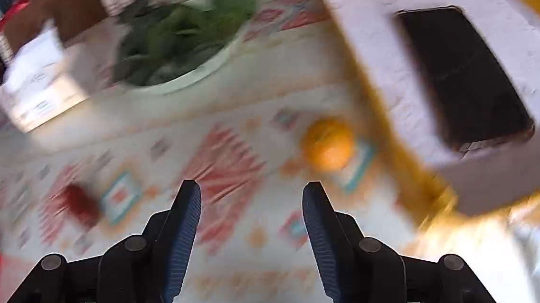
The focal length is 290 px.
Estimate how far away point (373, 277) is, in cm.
6.0
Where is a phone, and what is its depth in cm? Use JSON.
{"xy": [482, 111], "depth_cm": 15.4}
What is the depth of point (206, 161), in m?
0.23
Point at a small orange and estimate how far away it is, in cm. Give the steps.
Position in the image: (329, 139)
Opposite edges: (309, 163), (347, 125)
Size in pixels = √((347 − 309)² + (163 − 125)²) = 54 px
Physical size ≈ 3.3 cm
Distance = focal length × physical size ÷ size in pixels = 290 × 3.3 ÷ 54 = 17.7 cm
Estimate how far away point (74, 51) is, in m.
0.36
